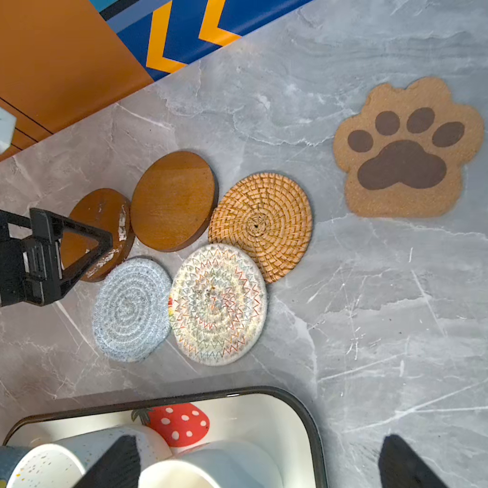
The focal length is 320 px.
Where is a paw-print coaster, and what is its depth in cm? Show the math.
Position in the image: (403, 147)
Edges: (408, 86), (408, 216)
Size in the image = 216 - 86 = 130 px
True size ≈ 11.5 cm
Distance from the camera = focal length × true size / size in the image = 320 × 11.5 / 130 = 28.3 cm
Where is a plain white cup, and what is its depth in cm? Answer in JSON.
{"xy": [51, 469], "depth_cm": 24.0}
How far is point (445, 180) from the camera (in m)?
0.252
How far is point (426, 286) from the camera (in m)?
0.245
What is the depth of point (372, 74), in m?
0.305
